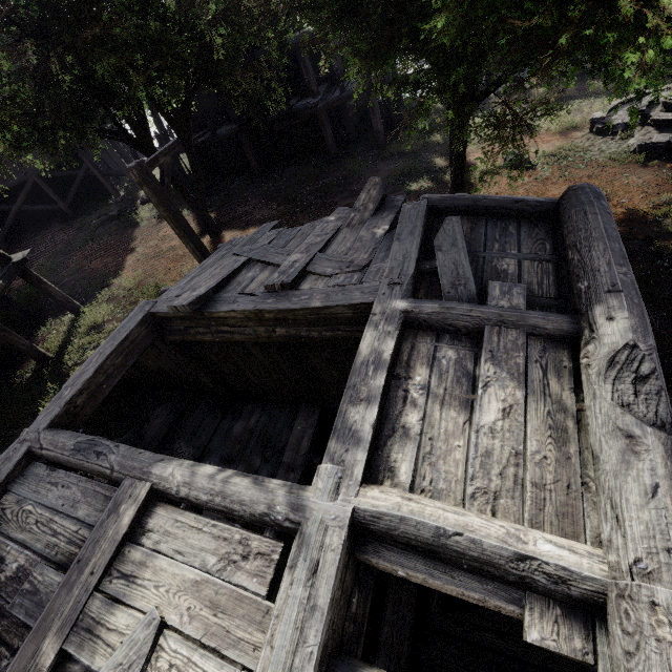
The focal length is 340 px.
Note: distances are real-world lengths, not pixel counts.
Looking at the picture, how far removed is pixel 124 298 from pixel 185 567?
1326 centimetres

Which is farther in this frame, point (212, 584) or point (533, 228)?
point (533, 228)

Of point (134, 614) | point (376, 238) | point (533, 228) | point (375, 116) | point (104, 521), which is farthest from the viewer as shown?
point (375, 116)

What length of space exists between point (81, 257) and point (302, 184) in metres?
12.4

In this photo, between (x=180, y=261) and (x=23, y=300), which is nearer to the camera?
(x=180, y=261)

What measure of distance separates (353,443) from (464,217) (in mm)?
3770

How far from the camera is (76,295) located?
14.9m

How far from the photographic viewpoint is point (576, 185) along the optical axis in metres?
4.37

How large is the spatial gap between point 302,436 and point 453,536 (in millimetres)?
4562

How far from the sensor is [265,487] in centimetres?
298

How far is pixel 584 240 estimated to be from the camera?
3.72 metres

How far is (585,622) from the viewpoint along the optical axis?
7.26ft

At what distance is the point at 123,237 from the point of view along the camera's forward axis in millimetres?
18031

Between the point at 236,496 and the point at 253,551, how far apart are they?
0.47 meters

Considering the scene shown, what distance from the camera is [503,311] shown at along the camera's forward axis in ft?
11.6

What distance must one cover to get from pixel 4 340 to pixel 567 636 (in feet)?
49.4

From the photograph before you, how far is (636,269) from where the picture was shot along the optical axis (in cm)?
751

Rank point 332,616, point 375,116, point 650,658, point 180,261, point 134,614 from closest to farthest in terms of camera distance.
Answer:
point 650,658, point 332,616, point 134,614, point 180,261, point 375,116

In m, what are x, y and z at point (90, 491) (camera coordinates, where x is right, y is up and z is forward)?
(-2.72, -1.73, 3.73)

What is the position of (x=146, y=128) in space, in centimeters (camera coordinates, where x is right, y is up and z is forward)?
(-674, 737, 1195)

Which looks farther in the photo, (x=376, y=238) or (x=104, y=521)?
(x=376, y=238)

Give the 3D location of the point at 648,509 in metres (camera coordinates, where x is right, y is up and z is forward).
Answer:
(2.02, -1.12, 2.17)

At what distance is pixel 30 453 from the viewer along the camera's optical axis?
4.50 meters
